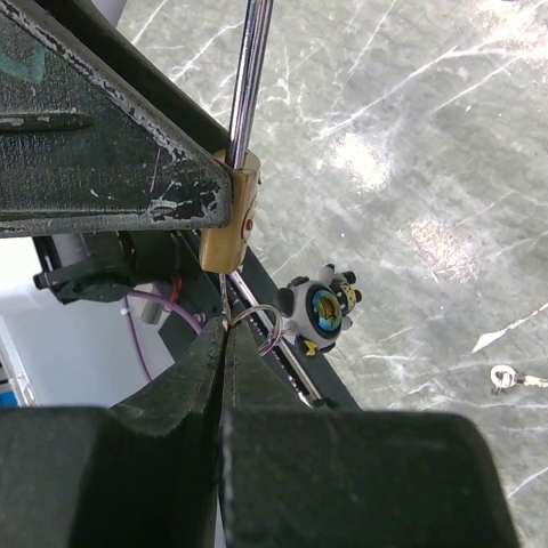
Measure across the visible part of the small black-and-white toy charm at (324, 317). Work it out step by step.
Actual size ≈ 2.8 cm
Edges: (307, 277), (335, 343)
Size in pixels = √((335 - 307)² + (343 - 277)²) = 72 px
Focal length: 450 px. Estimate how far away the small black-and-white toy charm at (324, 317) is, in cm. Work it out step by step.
Depth = focal length × actual size / size in pixels = 450 × 2.8 / 72 = 17.5 cm
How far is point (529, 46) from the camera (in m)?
0.264
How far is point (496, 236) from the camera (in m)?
0.286
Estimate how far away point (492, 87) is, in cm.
27.9
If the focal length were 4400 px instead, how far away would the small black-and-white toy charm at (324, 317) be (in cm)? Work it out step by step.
Depth = focal length × actual size / size in pixels = 4400 × 2.8 / 72 = 171.1 cm
